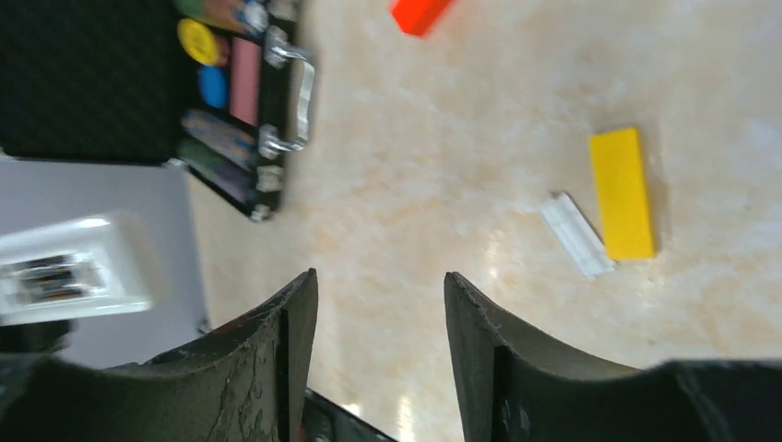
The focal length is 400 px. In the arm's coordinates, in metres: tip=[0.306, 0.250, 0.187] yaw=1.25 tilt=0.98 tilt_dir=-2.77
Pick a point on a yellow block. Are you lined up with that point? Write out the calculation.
Yellow block: at (617, 156)
Spot straight below the gripper: (556, 223)
Offset right in the picture ≈ 0.037 m
Offset up in the picture ≈ 0.046 m
Picture right, in the arm's axes = (cos(yaw), sin(yaw)) = (cos(1.25), sin(1.25)) = (0.315, 0.949)
Picture up, in the arm's axes = (-sin(yaw), cos(yaw)) = (-0.949, 0.315)
Move = offset right * picture right + offset up * picture up = 0.037 * (0.315, 0.949) + 0.046 * (-0.949, 0.315) = (-0.032, 0.050) m
Target = tip + move = (0.306, 0.250) + (-0.032, 0.050) = (0.274, 0.300) m
Distance to move = sqrt((-0.032)^2 + 0.050^2) = 0.059 m
Lined up (within 0.02 m)? 0.059 >= 0.02, so no
